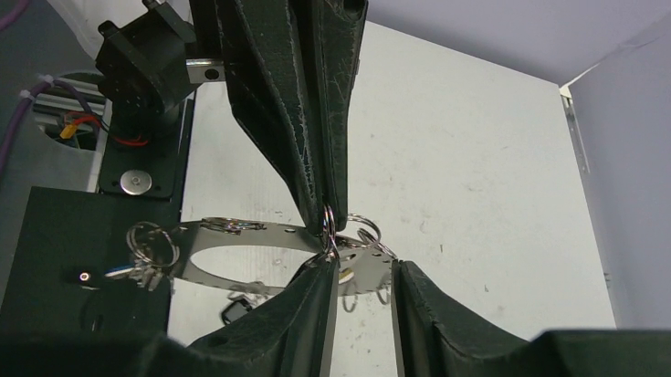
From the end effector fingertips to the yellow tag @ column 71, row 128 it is 41.1 centimetres.
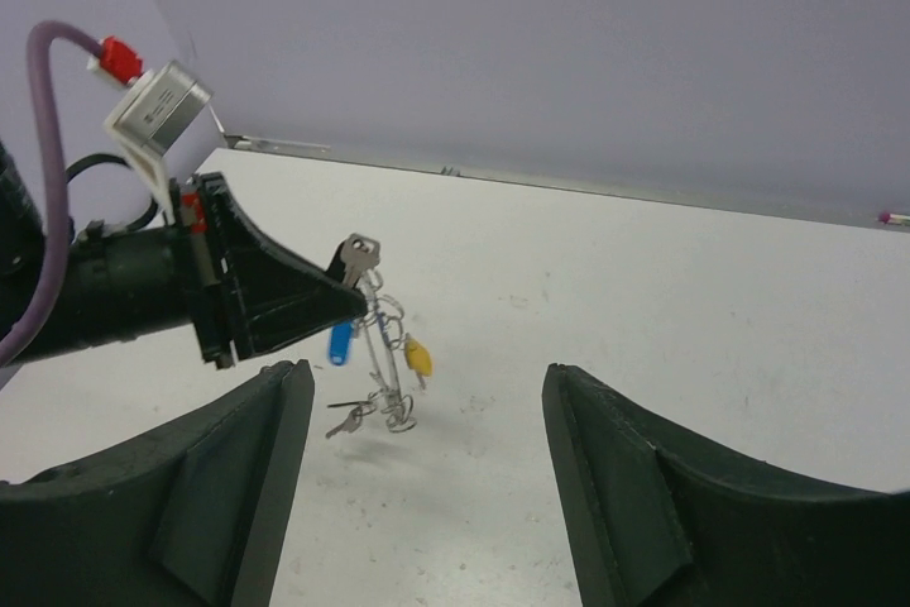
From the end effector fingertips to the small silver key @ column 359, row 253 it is 20.5 centimetres.
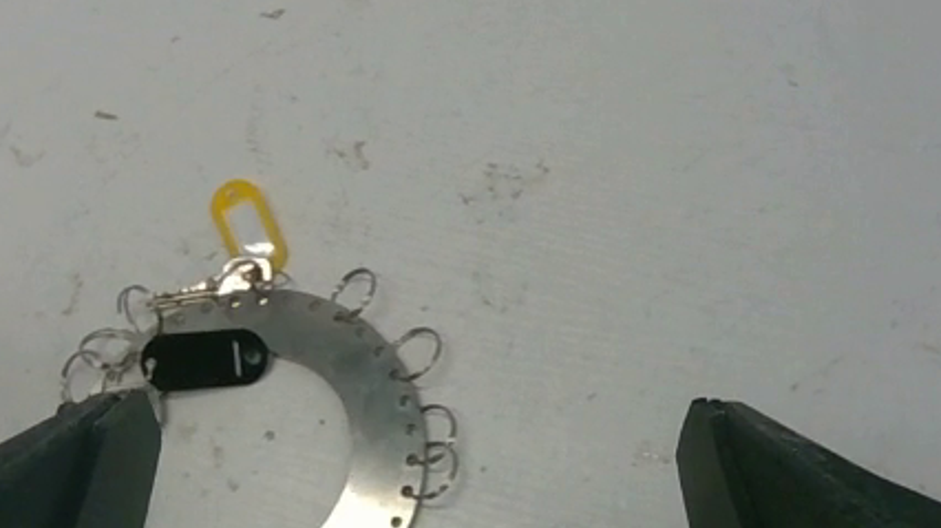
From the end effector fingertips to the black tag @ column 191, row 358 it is 23.9 centimetres.
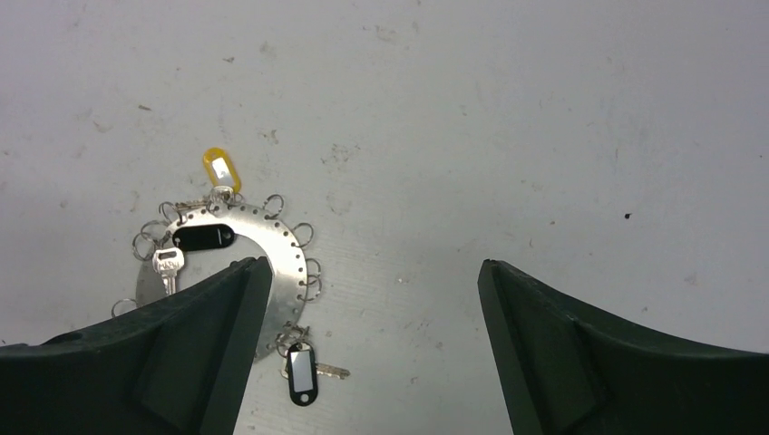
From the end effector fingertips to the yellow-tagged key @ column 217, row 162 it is 26.1 centimetres.
